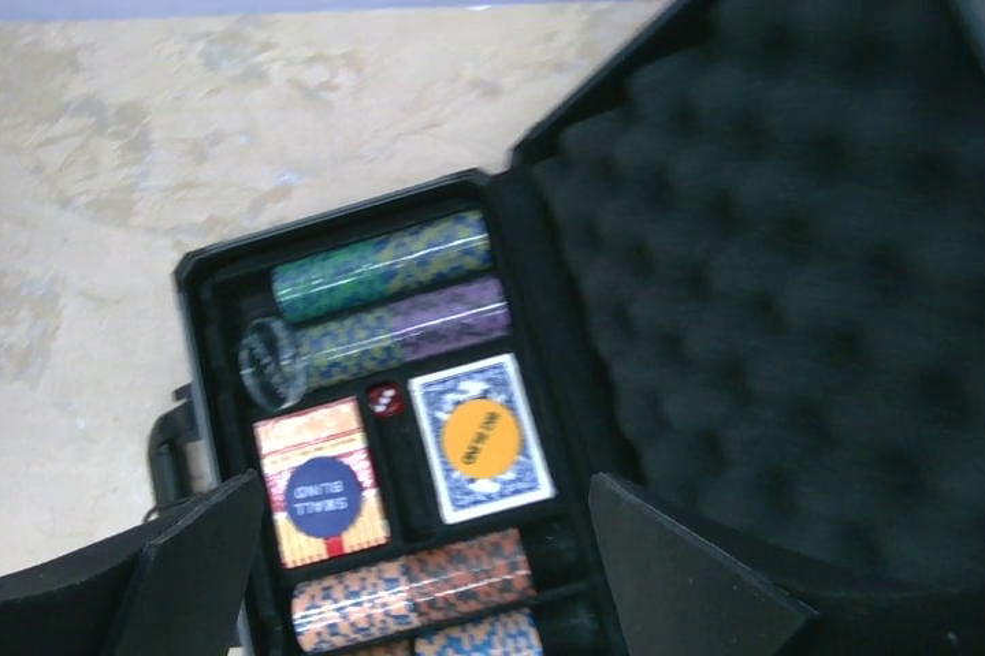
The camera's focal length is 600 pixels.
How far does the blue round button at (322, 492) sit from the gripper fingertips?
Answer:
23.3 cm
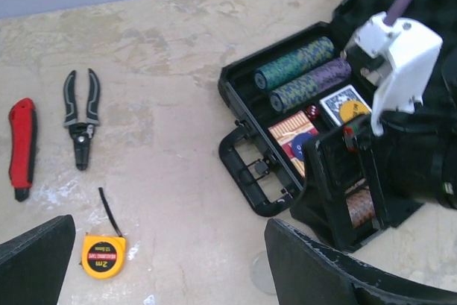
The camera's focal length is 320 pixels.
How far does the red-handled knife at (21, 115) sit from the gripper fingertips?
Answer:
43.5 cm
